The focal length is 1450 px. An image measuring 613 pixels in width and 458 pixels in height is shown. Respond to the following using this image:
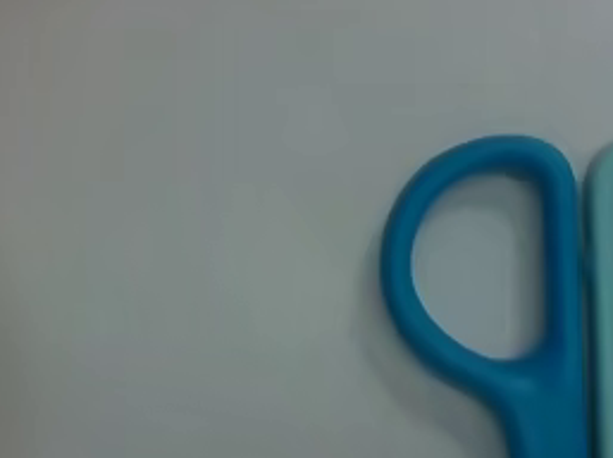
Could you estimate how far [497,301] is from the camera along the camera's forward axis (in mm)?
200

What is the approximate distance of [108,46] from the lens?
0.680 feet

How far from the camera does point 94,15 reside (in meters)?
0.208

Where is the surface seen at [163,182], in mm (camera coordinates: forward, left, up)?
(204, 20, 7)

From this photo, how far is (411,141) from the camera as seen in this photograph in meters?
0.204

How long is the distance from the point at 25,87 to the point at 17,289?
29 mm

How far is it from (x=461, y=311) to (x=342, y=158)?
2.7 centimetres

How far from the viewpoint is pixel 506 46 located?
20.7 cm

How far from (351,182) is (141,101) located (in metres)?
0.032

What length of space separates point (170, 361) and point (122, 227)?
0.79 inches

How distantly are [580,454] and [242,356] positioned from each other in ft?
0.154

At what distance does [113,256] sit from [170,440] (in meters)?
0.027

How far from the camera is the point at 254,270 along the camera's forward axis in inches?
7.92

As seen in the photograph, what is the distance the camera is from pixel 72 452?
0.197 meters

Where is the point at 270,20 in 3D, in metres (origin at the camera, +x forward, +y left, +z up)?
(0.208, 0.005, 0.030)

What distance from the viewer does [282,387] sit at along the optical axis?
0.198 metres

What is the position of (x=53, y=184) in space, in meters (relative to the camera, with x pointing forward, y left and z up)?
(0.204, 0.036, 0.006)

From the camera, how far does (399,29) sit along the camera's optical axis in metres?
0.207
